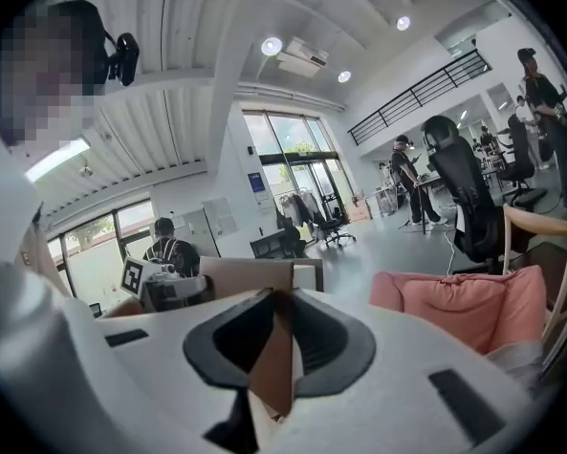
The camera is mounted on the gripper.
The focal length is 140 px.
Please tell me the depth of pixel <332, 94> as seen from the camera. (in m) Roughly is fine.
4.4 m

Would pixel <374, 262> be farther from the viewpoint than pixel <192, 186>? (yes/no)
no

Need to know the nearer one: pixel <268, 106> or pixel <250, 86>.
pixel <250, 86>

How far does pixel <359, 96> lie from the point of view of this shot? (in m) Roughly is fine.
4.1 m

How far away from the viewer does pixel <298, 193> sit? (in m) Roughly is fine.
3.5 m

